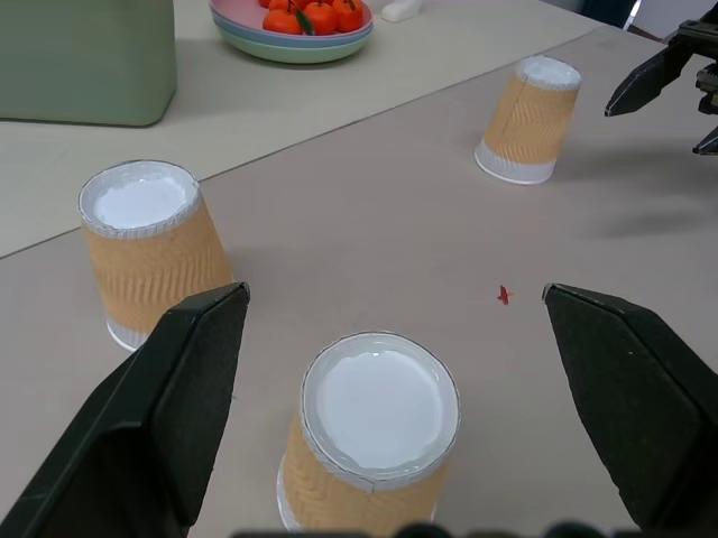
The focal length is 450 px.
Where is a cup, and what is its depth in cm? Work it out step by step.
Pixel: (158, 254)
Opposite edges: (94, 269), (212, 223)
Span in the image = sqrt((212 - 94)**2 + (269 - 223)**2) = 127 px
Physical span ~ 5.8 cm
Distance = focal length * physical span / span in the image = 450 * 5.8 / 127 = 20.6 cm
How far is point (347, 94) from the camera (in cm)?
46.7
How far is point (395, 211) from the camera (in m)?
0.340
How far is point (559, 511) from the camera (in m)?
0.195
